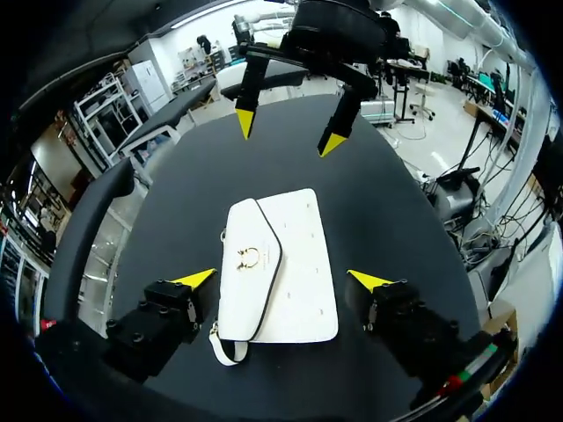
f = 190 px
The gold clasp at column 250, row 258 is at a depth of 21.5 centimetres.
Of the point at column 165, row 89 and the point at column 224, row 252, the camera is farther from the point at column 165, row 89.
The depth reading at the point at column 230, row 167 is 44.8 centimetres.
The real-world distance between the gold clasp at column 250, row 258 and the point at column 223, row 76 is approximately 155.2 centimetres.
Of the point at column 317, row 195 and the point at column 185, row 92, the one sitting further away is the point at column 185, row 92.
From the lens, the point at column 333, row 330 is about 14.5 centimetres away.
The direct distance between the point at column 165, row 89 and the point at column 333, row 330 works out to 536.2 centimetres.
